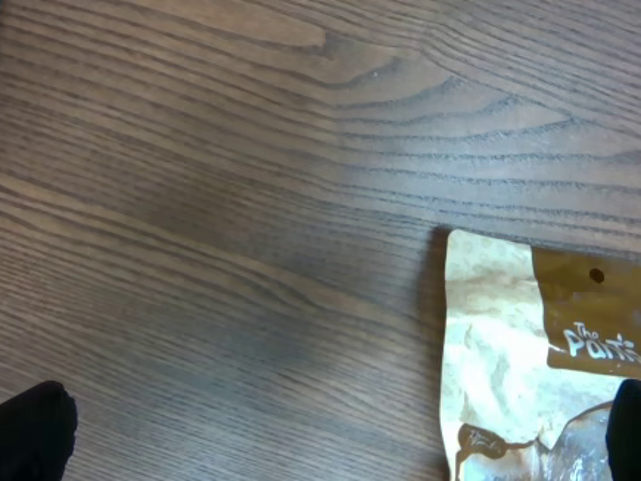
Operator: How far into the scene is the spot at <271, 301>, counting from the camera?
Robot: Roughly 25.8 centimetres.
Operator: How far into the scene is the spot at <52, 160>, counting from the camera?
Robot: Roughly 25.2 centimetres.
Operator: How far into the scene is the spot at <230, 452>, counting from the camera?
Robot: Roughly 26.9 centimetres.
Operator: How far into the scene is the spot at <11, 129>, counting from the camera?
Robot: Roughly 25.1 centimetres.
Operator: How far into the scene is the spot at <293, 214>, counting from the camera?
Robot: Roughly 25.2 centimetres.
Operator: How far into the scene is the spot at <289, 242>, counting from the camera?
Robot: Roughly 25.4 centimetres.
